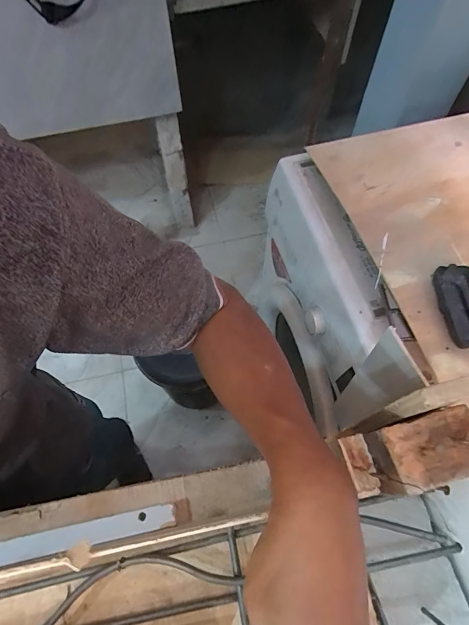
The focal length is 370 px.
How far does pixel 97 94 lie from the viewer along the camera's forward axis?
102.5 cm

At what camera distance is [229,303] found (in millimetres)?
324

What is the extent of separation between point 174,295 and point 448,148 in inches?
23.47

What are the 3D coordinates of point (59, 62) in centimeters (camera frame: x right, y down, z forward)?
(-42.2, -60.2, 86.6)

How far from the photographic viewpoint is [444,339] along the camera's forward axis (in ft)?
1.581

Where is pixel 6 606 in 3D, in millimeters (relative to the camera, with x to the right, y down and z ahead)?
(-201, 258, 316)

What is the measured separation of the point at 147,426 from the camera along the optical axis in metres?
1.300

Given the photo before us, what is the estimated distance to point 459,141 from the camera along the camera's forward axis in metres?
0.634

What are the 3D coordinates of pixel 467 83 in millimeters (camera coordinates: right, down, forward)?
(563, -554, 905)

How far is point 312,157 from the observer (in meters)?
0.650

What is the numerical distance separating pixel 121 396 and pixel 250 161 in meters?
1.245

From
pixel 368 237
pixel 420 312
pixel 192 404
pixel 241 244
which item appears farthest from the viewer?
pixel 241 244

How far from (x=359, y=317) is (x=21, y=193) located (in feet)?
1.518

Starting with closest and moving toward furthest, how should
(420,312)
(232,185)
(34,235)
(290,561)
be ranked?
(34,235)
(290,561)
(420,312)
(232,185)

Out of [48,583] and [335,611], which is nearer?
[335,611]

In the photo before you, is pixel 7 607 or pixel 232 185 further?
pixel 232 185

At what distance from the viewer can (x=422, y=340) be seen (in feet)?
1.583

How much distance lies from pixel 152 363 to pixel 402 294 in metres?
0.664

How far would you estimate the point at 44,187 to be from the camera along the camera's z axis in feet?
0.606

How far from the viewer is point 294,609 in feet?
0.632

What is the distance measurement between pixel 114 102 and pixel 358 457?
1.154m

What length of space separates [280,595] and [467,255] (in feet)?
1.656
